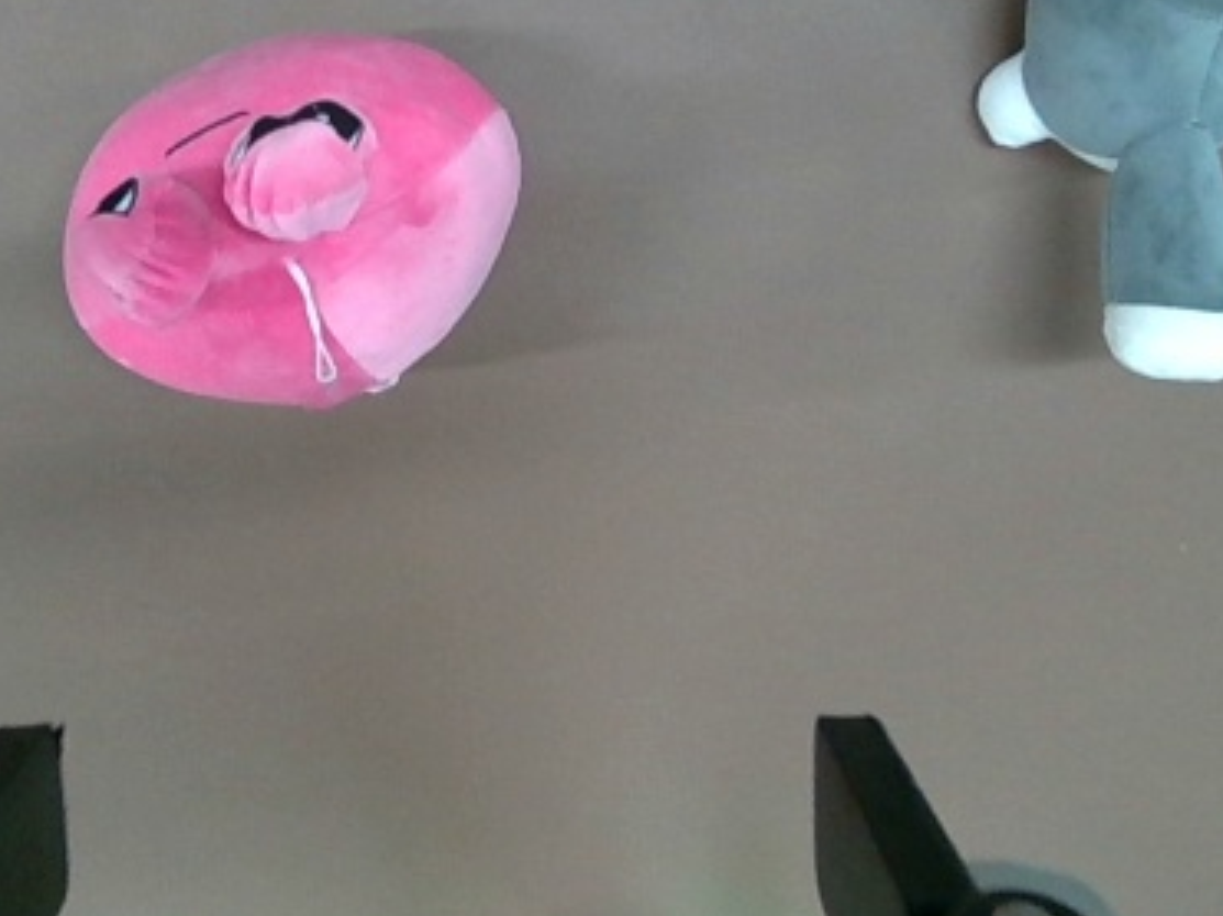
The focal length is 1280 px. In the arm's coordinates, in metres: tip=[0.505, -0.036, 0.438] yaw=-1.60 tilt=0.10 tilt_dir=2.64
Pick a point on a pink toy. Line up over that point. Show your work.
Pink toy: at (288, 222)
Spot straight below the gripper: (535, 212)
Gap right in the image ≈ -0.074 m
Gap up in the image ≈ 0.027 m
Image right, in the arm's axes = (cos(yaw), sin(yaw)) = (cos(-1.60), sin(-1.60)) = (-0.029, -1.000)
Image up, in the arm's axes = (-sin(yaw), cos(yaw)) = (1.000, -0.029)
Move = gap right × image right + gap up × image up = -0.074 × (-0.029, -1.000) + 0.027 × (1.000, -0.029) = (0.029, 0.073) m
New position = tip + move = (0.505, -0.036) + (0.029, 0.073) = (0.534, 0.037) m
Distance to move = √(0.029² + 0.073²) = 0.079 m
Already lined up (within 0.02 m)? 0.079 ≥ 0.02, so no
